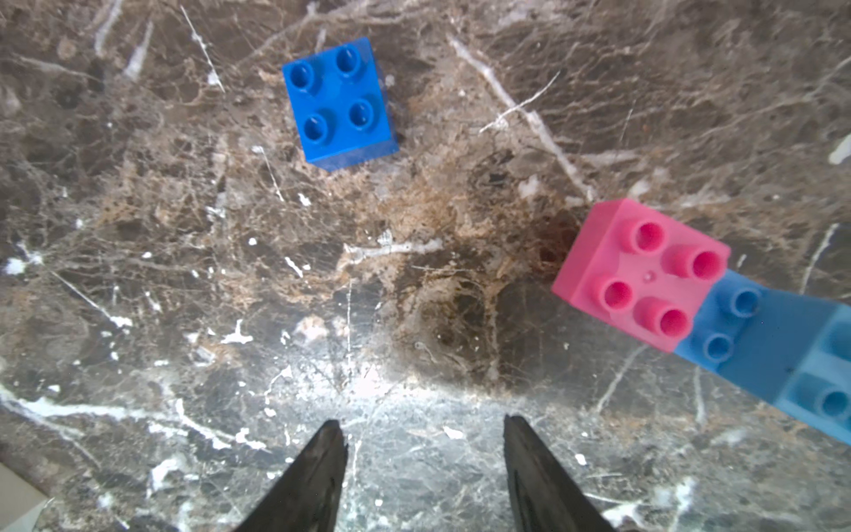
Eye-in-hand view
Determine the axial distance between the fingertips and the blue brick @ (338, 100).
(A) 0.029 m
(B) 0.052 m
B
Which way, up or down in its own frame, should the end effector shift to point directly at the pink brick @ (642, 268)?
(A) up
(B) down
A
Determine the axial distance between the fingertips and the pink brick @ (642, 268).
0.011 m
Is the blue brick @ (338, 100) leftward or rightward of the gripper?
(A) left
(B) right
A
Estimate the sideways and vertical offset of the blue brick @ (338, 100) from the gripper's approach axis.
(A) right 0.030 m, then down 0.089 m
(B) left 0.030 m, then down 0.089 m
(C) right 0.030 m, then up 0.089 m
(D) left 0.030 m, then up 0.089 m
D
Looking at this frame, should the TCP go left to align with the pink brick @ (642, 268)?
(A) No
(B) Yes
A
